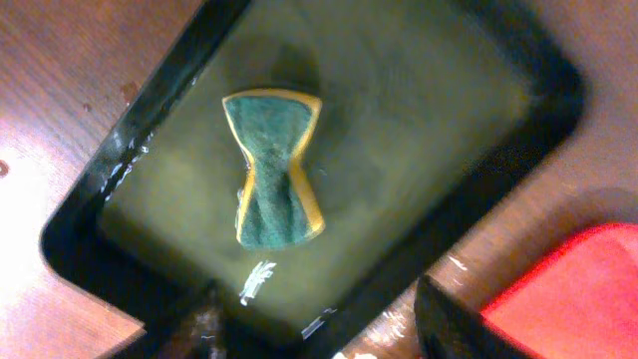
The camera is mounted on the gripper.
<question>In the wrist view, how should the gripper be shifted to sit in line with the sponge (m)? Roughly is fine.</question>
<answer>left: 0.02 meters, up: 0.03 meters</answer>
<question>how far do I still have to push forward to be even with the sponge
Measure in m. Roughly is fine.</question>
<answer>0.10 meters</answer>
